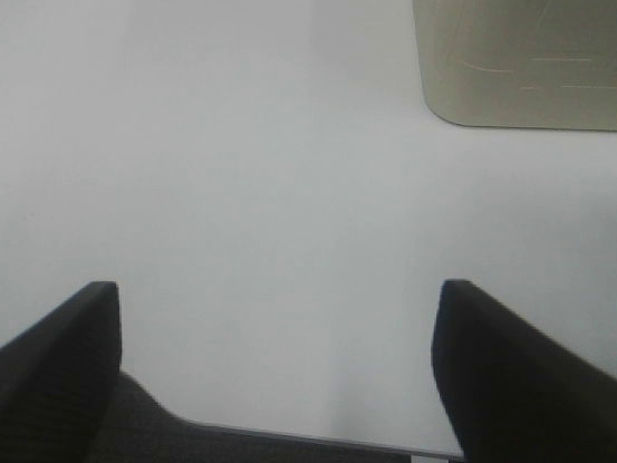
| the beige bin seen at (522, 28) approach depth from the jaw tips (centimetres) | 23 |
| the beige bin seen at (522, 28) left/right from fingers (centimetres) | 15 to the right |
